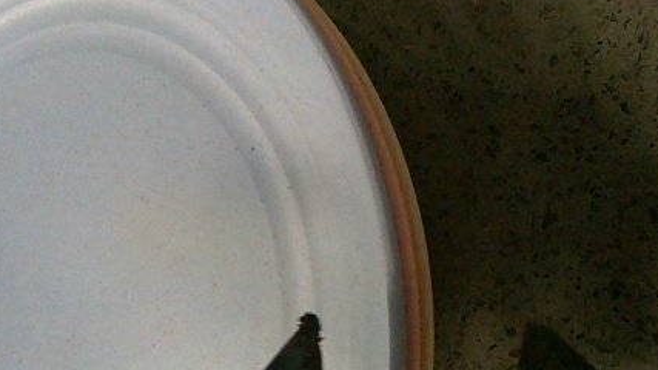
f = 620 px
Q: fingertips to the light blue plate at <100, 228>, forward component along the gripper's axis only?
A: Close to 0.063 metres.
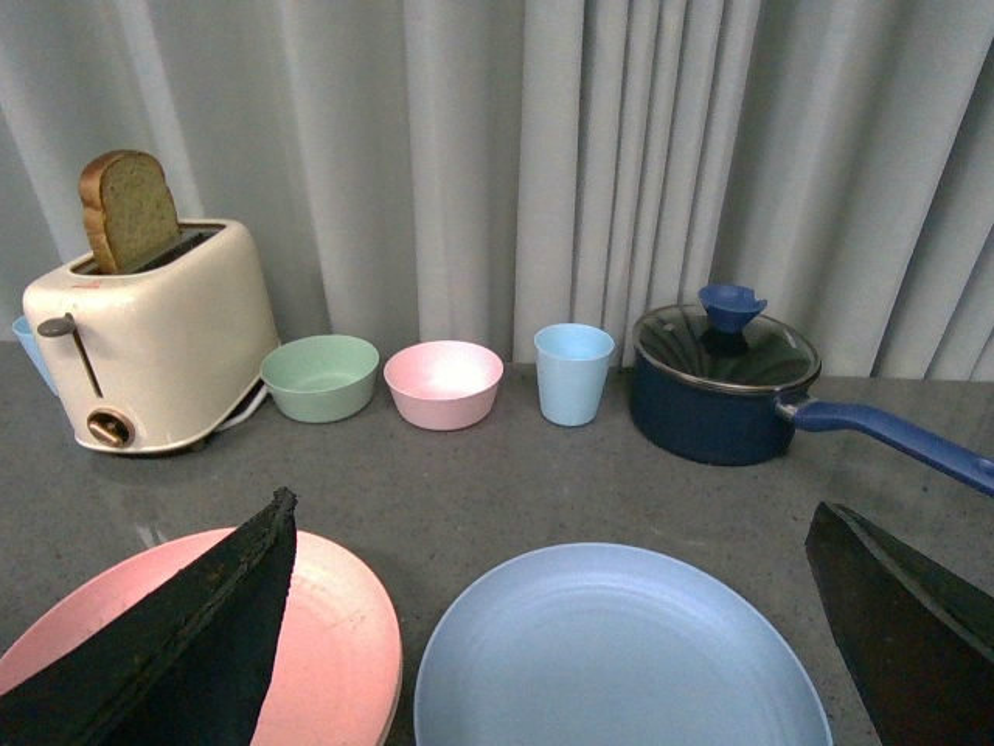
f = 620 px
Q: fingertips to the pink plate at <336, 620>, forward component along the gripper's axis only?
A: Close to 0.191 metres.
